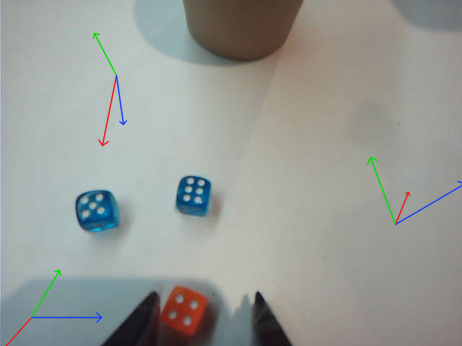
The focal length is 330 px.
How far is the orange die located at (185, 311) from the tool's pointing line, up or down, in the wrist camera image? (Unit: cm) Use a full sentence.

The vertical component of the orange die located at (185, 311)'s offset from the gripper axis, in the wrist image, is 0.7 centimeters down.

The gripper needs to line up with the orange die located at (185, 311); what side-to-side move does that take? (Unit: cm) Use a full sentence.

The arm's lateral step to align the jaws with the orange die located at (185, 311) is 0.7 centimeters to the left.

